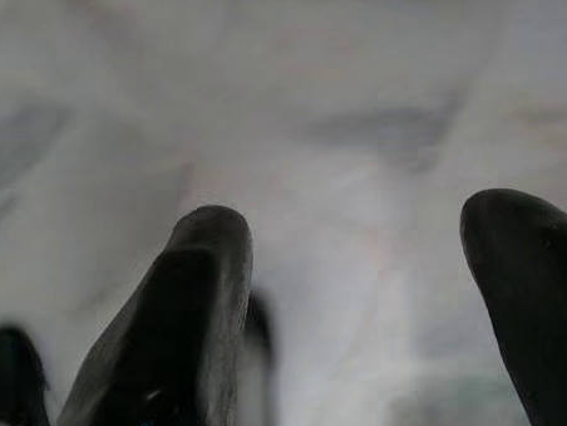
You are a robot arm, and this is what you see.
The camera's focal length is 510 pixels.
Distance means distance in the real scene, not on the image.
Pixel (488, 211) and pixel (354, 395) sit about 55 cm from each other.
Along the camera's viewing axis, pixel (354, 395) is 60 cm out.
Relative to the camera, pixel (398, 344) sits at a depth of 60 cm.
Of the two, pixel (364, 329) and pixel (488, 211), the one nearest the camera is pixel (488, 211).
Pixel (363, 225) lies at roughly 62 cm from the camera.
